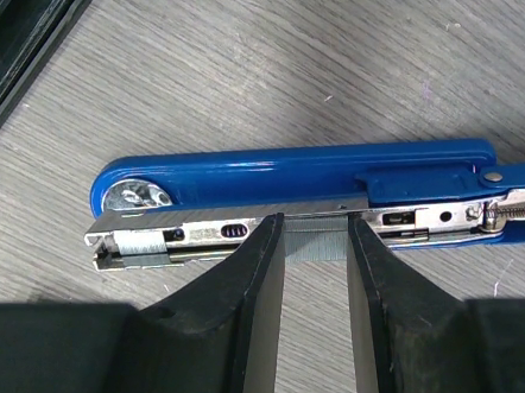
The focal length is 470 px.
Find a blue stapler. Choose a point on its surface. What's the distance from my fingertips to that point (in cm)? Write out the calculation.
Where the fingertips would meet: at (315, 227), depth: about 14.9 cm
Blue stapler: at (177, 208), depth: about 16.4 cm
Forward = object depth - fingertip depth = 16.4 - 14.9 = 1.5 cm
Right of the fingertips: about -4.9 cm
Down from the fingertips: about -0.5 cm
Straight-line distance = sqrt(forward^2 + right^2 + down^2) = sqrt(1.5^2 + (-4.9)^2 + (-0.5)^2) = 5.1 cm
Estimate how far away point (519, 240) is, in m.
0.159
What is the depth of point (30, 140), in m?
0.175
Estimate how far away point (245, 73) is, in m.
0.163
